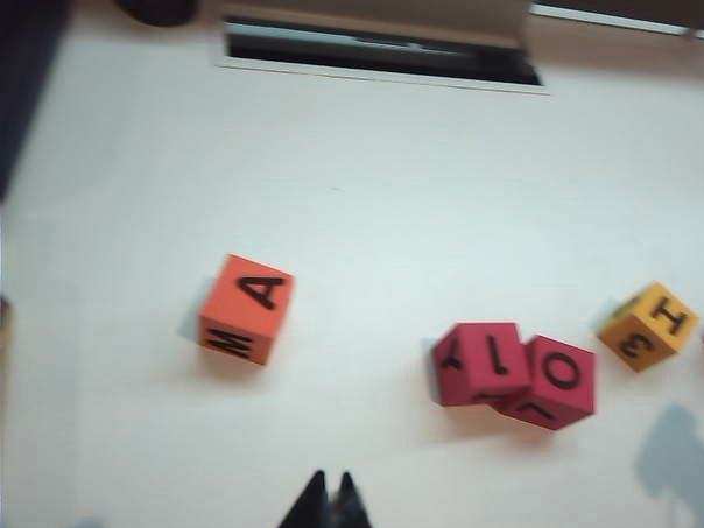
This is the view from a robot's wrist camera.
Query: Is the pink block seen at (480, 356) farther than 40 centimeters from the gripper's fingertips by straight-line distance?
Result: No.
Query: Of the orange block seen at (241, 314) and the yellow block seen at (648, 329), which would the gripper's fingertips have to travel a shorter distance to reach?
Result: orange block
